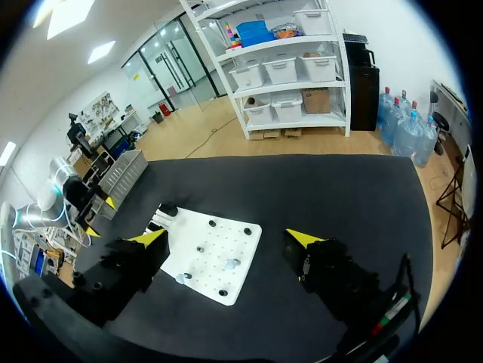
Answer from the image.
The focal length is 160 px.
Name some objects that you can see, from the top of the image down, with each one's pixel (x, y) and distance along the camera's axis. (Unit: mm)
- white storage bin: [321, 68], 889 mm
- white storage bin: [281, 69], 1079 mm
- white storage bin: [250, 75], 1240 mm
- white metal shelf: [303, 82], 1085 mm
- cardboard box: [316, 100], 1296 mm
- white storage bin: [287, 105], 1340 mm
- white storage bin: [262, 114], 1535 mm
- white metal shelf: [335, 118], 1265 mm
- cardboard box: [296, 132], 1507 mm
- cardboard box: [272, 133], 1655 mm
- cardboard box: [255, 134], 1785 mm
- grey plastic basket: [124, 172], 547 mm
- white pegboard: [217, 254], 270 mm

